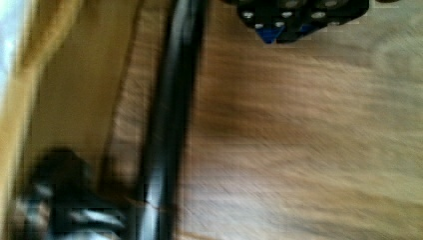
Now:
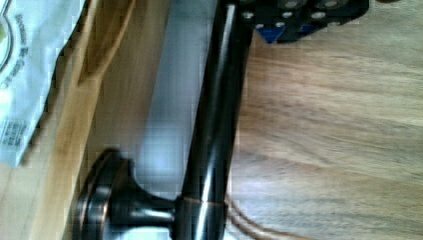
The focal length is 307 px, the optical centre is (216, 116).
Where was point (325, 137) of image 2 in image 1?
hidden
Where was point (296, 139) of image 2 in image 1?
hidden
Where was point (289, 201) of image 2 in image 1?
hidden
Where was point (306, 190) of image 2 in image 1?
hidden
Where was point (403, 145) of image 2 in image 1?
[265, 132]
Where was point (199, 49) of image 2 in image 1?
hidden
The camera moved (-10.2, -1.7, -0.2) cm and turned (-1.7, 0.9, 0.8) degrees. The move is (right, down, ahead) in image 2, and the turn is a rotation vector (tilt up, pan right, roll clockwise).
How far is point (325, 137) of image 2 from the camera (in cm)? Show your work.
Same point in image 1: hidden, so can't triangulate
Depth ≈ 22.1 cm
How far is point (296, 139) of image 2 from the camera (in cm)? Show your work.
Same point in image 1: hidden, so can't triangulate
Depth ≈ 22.0 cm
